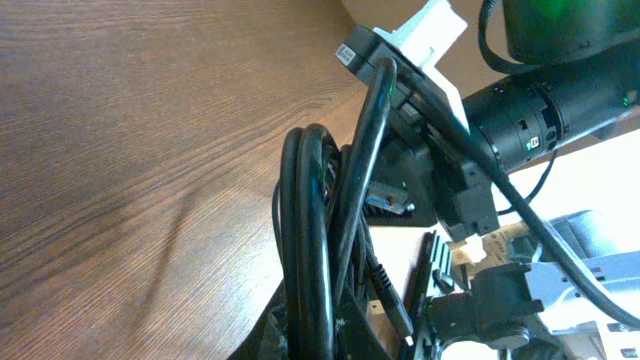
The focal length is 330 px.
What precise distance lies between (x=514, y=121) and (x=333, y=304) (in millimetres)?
179

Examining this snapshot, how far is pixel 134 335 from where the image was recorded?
0.744 ft

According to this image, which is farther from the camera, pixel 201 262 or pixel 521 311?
pixel 521 311

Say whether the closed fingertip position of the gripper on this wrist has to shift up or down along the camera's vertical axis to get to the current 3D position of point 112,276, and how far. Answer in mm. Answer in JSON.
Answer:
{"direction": "down", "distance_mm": 35}

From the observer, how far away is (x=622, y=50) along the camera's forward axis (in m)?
0.186

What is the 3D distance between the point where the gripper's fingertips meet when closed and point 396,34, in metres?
0.134

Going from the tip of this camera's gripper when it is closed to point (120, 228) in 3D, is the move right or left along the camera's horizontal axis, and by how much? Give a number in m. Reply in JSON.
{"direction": "left", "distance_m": 0.153}

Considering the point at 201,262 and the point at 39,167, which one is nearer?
the point at 39,167

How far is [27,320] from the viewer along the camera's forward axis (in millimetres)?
192

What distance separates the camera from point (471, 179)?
0.584ft

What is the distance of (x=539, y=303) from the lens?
35.9 centimetres

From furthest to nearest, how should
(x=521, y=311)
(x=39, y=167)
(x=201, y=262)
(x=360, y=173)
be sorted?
(x=521, y=311) > (x=201, y=262) > (x=39, y=167) > (x=360, y=173)

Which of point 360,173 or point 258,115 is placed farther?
point 258,115

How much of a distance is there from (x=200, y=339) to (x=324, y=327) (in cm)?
23.5

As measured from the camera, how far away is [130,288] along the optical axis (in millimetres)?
237

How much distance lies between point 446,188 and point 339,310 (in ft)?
0.476

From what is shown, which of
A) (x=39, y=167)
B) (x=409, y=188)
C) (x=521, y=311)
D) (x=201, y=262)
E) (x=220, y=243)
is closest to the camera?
(x=409, y=188)

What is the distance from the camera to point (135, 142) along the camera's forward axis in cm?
28.6

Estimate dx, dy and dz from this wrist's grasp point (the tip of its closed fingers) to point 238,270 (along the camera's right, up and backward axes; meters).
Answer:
(-0.077, -0.051, -0.212)

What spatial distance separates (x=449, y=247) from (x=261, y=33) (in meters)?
0.521

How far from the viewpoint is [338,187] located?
3.28 inches

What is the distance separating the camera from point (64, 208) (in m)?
0.227

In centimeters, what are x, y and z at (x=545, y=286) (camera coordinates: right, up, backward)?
(25.4, -12.0, -36.4)

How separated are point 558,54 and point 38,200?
0.335m

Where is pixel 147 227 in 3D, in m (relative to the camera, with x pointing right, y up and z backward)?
(-0.141, -0.038, -0.263)

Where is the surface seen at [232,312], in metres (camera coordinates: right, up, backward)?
(-0.078, -0.116, -0.286)

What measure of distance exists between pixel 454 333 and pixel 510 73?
36.1cm
